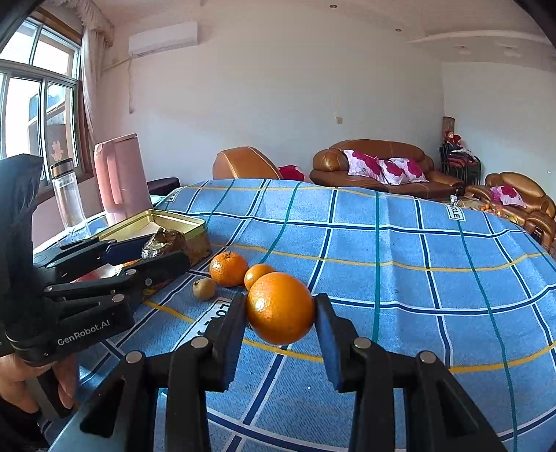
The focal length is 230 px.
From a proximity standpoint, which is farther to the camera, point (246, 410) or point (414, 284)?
point (414, 284)

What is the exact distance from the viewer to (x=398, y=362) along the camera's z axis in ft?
0.207

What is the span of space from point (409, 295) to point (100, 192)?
0.576 metres

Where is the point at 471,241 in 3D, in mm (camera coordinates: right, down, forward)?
(310, 18, 261)

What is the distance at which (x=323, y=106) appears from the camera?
2.520 metres

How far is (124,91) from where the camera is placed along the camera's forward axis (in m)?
1.754

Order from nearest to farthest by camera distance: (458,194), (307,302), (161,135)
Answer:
(307,302) → (161,135) → (458,194)

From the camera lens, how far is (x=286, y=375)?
0.149 meters

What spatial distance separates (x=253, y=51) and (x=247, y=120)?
89.0 cm

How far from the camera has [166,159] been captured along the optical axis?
7.445 feet

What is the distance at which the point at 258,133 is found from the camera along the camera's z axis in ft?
8.067

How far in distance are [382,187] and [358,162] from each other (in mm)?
408

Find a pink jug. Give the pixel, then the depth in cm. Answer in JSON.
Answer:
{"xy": [118, 176], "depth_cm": 41.6}

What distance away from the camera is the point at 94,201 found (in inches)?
68.71

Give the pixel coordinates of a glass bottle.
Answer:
(68, 194)

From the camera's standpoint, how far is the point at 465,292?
197 millimetres

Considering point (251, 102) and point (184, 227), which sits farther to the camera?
point (251, 102)

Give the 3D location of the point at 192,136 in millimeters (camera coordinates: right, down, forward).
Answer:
(-947, -1015, 2261)

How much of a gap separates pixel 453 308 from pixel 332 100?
115.21 inches

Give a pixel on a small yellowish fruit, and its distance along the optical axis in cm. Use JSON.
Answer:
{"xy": [203, 289], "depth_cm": 23.1}
